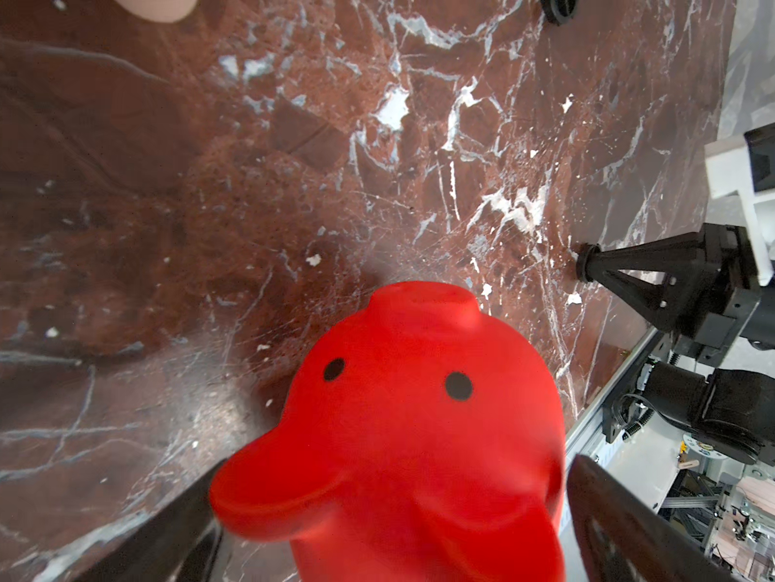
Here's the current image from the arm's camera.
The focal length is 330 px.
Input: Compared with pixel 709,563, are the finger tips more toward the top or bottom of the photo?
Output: top
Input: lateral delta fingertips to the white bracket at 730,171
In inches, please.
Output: 8.2 inches to the right
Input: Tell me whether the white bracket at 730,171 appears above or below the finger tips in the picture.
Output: above
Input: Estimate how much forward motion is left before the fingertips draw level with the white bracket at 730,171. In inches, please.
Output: 6.0 inches
